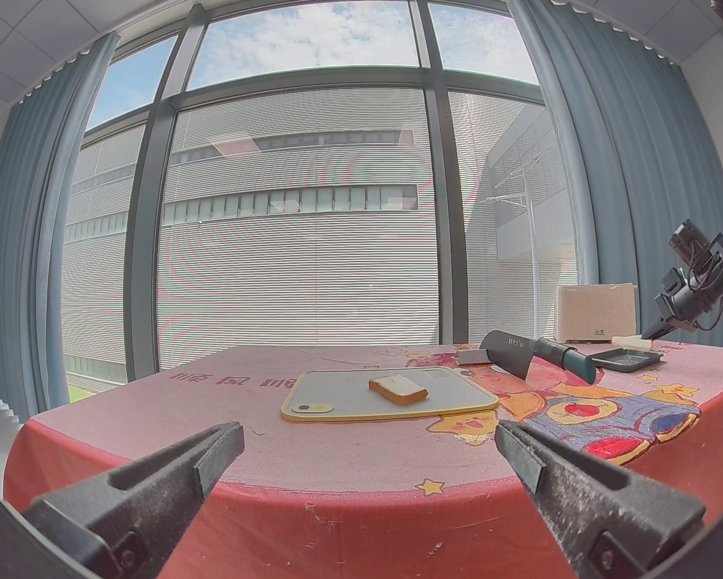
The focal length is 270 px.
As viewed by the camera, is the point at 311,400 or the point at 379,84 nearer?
the point at 311,400

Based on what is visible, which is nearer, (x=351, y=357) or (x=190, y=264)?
(x=351, y=357)

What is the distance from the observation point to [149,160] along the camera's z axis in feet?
3.562

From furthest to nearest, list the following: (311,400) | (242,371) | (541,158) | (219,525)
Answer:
(541,158), (242,371), (311,400), (219,525)

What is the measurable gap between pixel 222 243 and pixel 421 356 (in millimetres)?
1027

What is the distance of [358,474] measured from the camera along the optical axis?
0.171 m

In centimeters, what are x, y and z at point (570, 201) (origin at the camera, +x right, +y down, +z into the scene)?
(94.4, -40.5, 101.4)

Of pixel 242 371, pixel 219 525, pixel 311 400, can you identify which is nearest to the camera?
pixel 219 525

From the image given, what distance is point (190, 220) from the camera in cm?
117.2

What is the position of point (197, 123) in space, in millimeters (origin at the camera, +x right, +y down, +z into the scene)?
(-881, -899, 1189)

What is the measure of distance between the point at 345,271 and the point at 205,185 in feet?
2.687

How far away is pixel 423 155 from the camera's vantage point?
1.143 meters

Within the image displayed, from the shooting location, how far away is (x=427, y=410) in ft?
0.903

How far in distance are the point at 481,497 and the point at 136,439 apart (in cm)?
28.8

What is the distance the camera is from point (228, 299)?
1152mm

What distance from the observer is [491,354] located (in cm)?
46.9

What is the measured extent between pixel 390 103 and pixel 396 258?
76.0cm

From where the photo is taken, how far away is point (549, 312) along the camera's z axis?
1.063 metres

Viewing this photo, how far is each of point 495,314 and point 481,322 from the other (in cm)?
7.3

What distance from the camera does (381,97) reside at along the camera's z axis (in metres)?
1.152

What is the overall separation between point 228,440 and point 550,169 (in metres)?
1.517

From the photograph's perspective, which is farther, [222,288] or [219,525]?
[222,288]

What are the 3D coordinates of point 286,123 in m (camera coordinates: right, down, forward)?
(-0.359, -0.804, 1.167)
